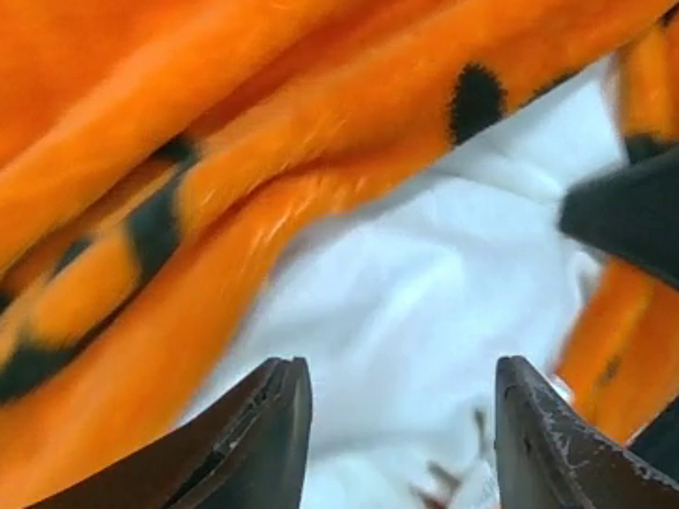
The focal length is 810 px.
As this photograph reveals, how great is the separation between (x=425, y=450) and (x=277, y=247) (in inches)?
2.73

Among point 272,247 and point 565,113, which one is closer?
point 272,247

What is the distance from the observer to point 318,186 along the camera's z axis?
173 millimetres

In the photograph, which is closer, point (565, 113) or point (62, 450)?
point (62, 450)

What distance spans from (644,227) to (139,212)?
13.2 centimetres

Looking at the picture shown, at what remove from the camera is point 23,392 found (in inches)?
6.87

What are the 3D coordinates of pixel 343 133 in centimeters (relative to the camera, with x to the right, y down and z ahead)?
(0.1, -2.4, 15.8)

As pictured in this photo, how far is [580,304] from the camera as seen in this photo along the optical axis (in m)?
0.222

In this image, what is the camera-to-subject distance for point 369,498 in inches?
8.12

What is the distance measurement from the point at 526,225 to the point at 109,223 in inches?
4.29

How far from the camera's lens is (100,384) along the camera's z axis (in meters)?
0.176

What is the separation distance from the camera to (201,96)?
157 mm

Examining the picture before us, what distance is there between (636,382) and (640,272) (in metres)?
0.037

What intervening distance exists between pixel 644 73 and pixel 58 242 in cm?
14.9

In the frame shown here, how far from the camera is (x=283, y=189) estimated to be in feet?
0.564

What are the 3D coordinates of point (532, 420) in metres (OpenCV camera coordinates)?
(0.026, 0.022, 0.106)

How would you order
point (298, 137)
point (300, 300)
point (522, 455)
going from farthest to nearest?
point (300, 300) > point (298, 137) > point (522, 455)

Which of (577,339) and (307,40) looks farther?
(577,339)

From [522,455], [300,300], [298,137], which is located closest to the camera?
[522,455]

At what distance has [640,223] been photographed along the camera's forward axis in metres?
0.213

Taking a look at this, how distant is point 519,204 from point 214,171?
0.299 ft

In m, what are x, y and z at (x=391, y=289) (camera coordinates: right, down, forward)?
(0.014, 0.009, 0.201)

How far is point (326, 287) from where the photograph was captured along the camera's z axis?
19.4 centimetres
